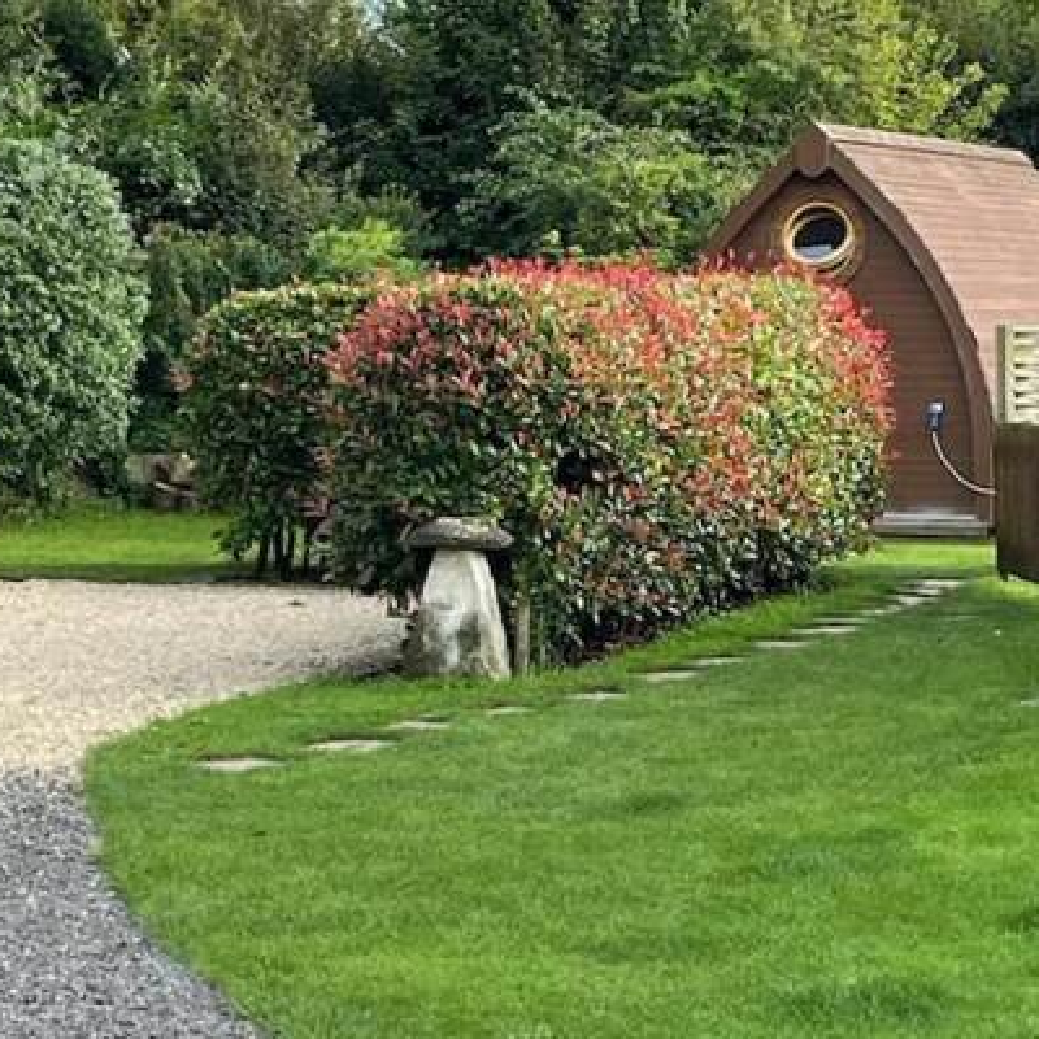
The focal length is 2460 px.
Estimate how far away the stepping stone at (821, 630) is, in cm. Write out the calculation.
Endpoints: (792, 632), (860, 627)
Actual size ≈ 38.5 cm
Size in the image = √((860 − 792)² + (632 − 627)²) = 68 px
Distance from the camera = focal length × actual size ÷ size in the image = 2460 × 38.5 ÷ 68 = 1392.8 cm
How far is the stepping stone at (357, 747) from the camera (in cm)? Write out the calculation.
Endpoints: (308, 748), (395, 745)
Actual size ≈ 34.5 cm
Size in the image = √((395 − 308)² + (748 − 745)²) = 87 px
Distance from the camera = focal length × actual size ÷ size in the image = 2460 × 34.5 ÷ 87 = 975.5 cm
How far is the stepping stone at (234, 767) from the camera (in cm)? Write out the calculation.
Endpoints: (200, 768), (282, 764)
Actual size ≈ 31.4 cm
Size in the image = √((282 − 200)² + (768 − 764)²) = 82 px
Distance from the camera = focal length × actual size ÷ size in the image = 2460 × 31.4 ÷ 82 = 942.0 cm
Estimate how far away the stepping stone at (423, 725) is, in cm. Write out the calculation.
Endpoints: (388, 725), (450, 725)
Actual size ≈ 25.9 cm
Size in the image = 450 − 388 = 62 px
Distance from the camera = focal length × actual size ÷ size in the image = 2460 × 25.9 ÷ 62 = 1027.6 cm
